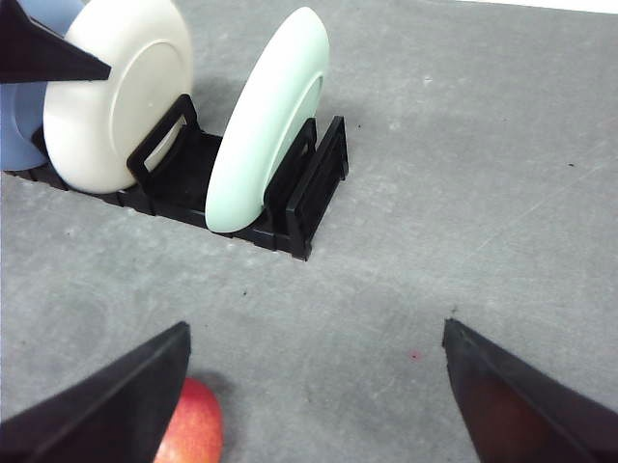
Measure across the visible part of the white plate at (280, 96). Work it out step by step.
True size ≈ 18.3 cm
Edges: (217, 232), (318, 18)
Size in the image = √((318 - 217)² + (232 - 18)²) = 237 px
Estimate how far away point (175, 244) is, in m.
0.445
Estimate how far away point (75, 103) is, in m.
0.341
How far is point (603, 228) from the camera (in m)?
0.399
